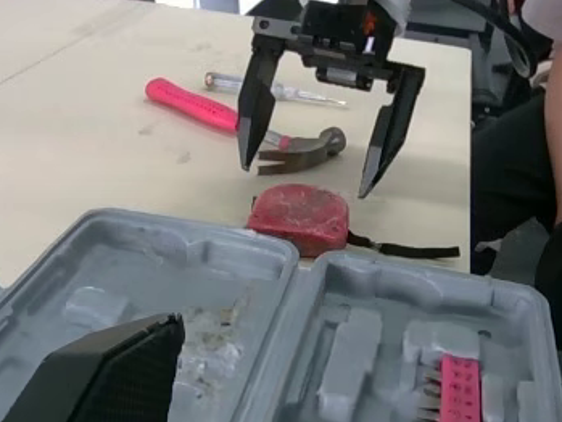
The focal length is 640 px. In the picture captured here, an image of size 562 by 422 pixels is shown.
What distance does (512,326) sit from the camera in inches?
11.79

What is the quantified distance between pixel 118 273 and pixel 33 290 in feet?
0.138

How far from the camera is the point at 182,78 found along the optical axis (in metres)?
0.594

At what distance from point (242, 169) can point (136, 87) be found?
0.557 feet

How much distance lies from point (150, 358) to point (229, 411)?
16.7 centimetres

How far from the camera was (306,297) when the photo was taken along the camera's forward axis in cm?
30.0

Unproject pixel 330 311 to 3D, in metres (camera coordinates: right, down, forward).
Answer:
(0.023, 0.049, 0.300)

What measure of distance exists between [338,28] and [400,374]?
0.193 metres

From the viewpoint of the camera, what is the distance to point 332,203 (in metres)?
0.388

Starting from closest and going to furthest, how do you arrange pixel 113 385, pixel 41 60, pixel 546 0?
pixel 113 385 → pixel 41 60 → pixel 546 0

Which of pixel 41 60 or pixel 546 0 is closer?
pixel 41 60

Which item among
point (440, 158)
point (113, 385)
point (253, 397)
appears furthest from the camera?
point (440, 158)

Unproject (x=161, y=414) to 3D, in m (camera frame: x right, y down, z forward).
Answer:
(-0.018, 0.030, 0.091)

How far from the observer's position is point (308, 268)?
13.96 inches

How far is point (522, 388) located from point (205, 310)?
0.492 ft

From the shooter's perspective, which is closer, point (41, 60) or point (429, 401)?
point (429, 401)

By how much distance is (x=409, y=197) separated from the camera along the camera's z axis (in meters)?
0.426

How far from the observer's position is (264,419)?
236 mm

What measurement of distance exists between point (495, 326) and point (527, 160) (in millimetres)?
739

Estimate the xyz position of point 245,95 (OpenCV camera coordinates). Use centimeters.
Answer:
(-2.2, -6.8, 39.5)

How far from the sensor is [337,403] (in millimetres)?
248

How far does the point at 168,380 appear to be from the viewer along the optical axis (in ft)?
0.310

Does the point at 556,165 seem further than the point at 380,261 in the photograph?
Yes
